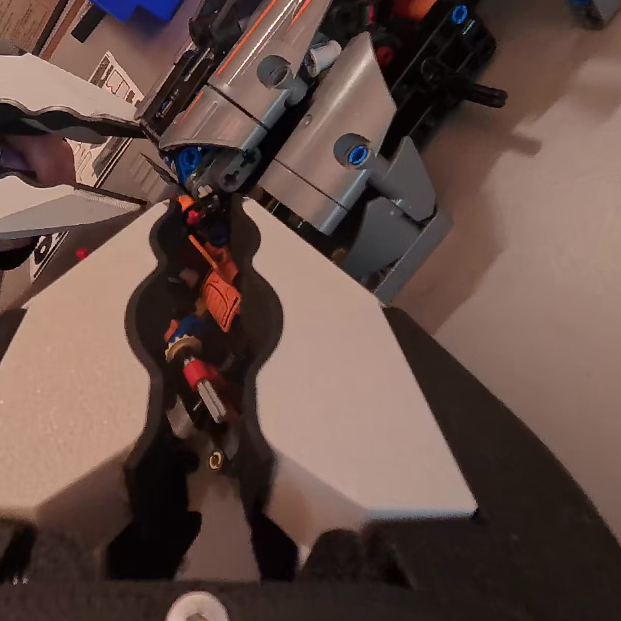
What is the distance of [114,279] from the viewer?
0.312 feet

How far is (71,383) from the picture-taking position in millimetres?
75

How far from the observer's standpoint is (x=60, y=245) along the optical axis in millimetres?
334

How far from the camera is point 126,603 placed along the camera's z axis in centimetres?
5.1

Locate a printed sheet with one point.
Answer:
(112,78)

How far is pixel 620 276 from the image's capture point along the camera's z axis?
0.130 metres

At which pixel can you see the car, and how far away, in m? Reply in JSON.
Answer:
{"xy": [327, 2], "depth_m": 0.130}

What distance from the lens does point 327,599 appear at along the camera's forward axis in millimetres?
56

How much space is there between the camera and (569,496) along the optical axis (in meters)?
0.075
